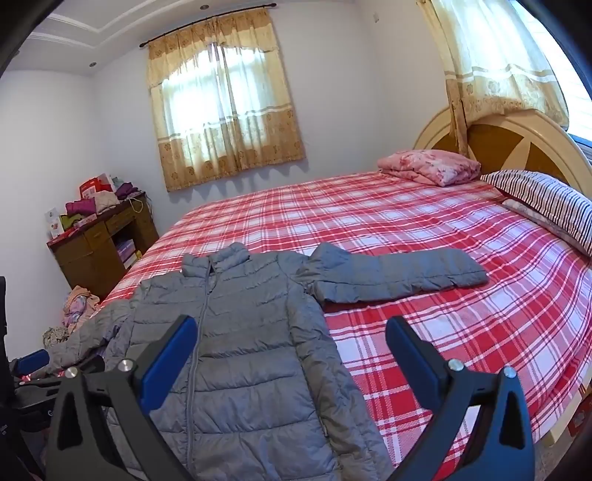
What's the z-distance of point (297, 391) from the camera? Maybe 23.3 cm.
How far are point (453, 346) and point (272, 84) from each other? About 229.4 cm apart.
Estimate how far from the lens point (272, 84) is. Roughly 171.4 cm from the viewpoint.
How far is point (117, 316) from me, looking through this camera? Looks like 40.1 cm.
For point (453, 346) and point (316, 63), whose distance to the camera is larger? Point (316, 63), by depth.
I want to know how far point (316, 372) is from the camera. Looks like 24.7 cm.
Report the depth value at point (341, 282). Point (341, 282) sits about 40.3 cm away.
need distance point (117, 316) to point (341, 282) They're about 50.6 cm apart.
